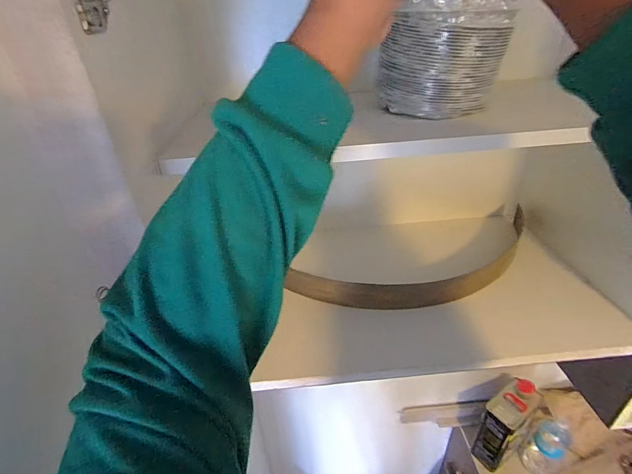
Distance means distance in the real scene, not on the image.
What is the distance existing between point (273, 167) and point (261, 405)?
115.4 cm

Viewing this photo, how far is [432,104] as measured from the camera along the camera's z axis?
0.425 meters

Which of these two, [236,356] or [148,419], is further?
[236,356]

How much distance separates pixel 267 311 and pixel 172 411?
0.080m

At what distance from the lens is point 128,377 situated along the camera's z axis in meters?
0.194

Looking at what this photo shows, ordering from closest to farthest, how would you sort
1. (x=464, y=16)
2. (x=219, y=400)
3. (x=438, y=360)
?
(x=219, y=400), (x=464, y=16), (x=438, y=360)

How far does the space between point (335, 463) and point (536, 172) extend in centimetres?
130.8

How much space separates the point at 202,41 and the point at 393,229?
20.75 inches

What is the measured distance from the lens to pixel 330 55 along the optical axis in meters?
0.204

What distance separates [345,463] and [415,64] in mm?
1491

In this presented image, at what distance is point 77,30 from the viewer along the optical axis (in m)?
0.242

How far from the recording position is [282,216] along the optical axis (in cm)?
21.7

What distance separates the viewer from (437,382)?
3.850 ft

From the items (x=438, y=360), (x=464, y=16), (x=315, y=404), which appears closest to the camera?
(x=464, y=16)

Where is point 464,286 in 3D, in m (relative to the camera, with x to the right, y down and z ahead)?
(0.232, 0.077, 0.546)

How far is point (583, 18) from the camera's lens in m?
0.190

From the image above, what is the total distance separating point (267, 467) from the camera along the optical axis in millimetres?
1189

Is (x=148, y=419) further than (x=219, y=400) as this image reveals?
No

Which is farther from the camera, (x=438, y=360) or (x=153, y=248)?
(x=438, y=360)

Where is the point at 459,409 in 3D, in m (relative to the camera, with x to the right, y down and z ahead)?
(0.482, 0.579, 1.178)

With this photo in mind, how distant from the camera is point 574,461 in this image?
1076 mm

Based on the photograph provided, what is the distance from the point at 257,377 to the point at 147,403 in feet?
1.178

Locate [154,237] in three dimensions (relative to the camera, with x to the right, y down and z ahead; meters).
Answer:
(-0.098, 0.000, 0.209)
